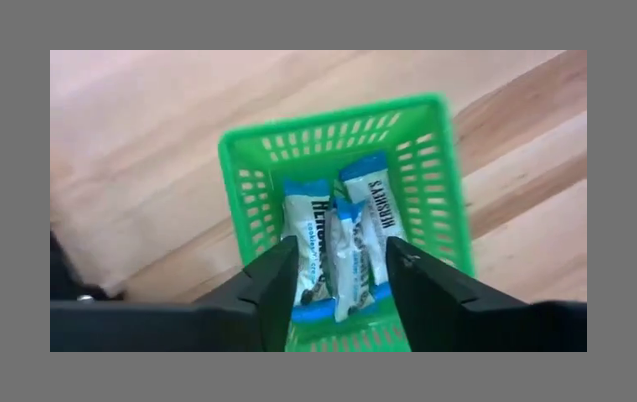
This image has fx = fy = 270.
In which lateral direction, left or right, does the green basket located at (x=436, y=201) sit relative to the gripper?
right
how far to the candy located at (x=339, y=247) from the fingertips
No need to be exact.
around 2 in
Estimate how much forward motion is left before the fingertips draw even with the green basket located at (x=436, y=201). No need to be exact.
around 2 in
